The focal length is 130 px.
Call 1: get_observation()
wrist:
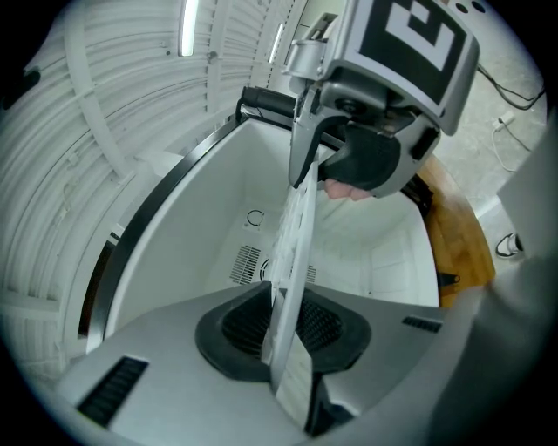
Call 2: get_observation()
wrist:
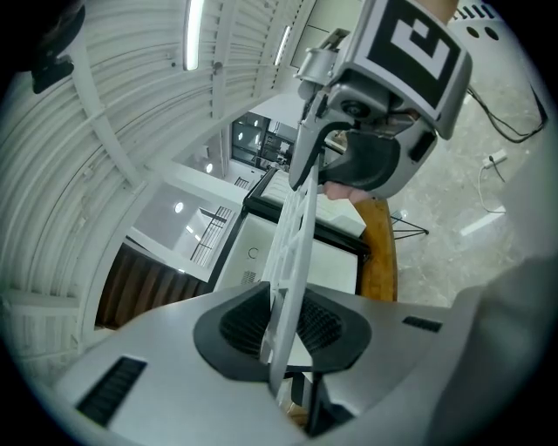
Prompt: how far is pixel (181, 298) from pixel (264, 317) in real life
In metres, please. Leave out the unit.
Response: 2.77

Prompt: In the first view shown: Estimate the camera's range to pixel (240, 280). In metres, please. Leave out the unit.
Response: 0.27

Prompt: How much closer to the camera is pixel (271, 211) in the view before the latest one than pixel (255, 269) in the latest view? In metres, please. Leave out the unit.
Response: 0.17

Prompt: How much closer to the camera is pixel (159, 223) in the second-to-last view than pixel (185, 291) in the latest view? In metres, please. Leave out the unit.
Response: 1.82

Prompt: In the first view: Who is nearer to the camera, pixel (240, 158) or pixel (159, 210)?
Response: pixel (159, 210)

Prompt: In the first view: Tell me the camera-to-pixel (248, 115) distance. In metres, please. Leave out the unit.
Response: 0.19

